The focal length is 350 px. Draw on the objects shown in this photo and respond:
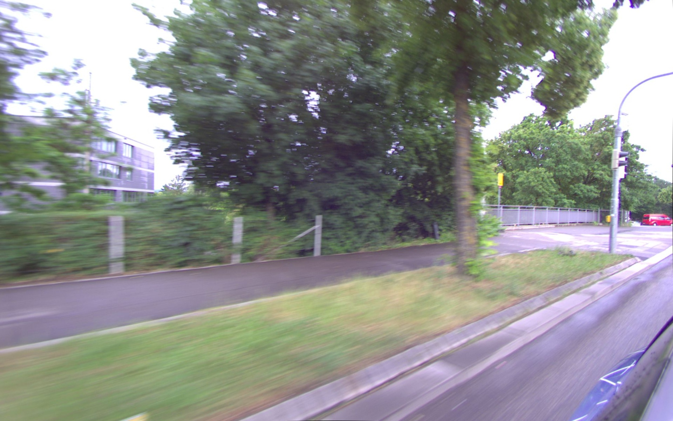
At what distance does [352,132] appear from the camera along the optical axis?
932 cm

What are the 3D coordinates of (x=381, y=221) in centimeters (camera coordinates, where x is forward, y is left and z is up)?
(1143, -162, -47)

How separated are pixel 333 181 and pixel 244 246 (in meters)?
3.41

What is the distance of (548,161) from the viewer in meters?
31.9

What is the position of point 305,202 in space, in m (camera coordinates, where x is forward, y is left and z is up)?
(10.51, 0.81, 0.11)

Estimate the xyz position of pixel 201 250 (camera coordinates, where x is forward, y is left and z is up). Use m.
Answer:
(8.19, 3.06, -0.99)

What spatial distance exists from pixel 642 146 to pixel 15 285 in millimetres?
41334

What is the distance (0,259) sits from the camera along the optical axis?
5771 mm

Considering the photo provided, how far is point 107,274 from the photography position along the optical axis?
6.62m

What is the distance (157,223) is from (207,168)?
3.62 metres

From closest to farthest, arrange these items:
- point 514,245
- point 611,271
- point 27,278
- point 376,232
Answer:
point 27,278 → point 611,271 → point 376,232 → point 514,245

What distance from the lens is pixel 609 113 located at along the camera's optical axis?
32632mm

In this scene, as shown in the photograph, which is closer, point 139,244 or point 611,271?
point 139,244

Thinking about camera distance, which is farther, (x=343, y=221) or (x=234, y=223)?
(x=343, y=221)

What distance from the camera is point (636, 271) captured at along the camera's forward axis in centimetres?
812

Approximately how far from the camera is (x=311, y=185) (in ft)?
34.5

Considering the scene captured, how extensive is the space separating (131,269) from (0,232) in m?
2.10

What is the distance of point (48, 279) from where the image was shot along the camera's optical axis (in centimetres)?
609

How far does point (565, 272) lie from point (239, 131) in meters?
7.73

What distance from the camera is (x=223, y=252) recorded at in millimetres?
8195

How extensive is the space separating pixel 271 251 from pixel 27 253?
478 centimetres

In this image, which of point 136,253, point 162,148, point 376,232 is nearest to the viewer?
point 136,253

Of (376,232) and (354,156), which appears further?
(376,232)
